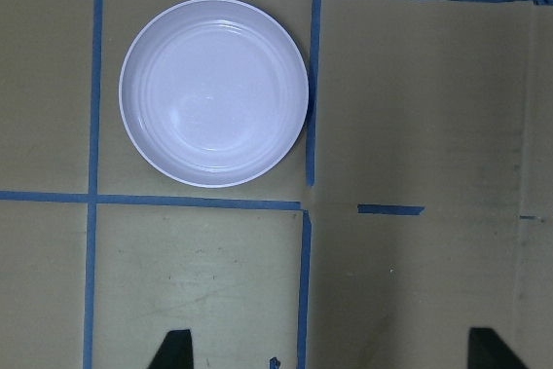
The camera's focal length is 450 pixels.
The side-to-side move that centers the gripper on the plate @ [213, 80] is 106 mm left.
Along where the gripper points, the separation between its tips and the plate is 352 mm.
The vertical component of the plate's offset from the gripper axis, in the wrist image, is 123 mm up.
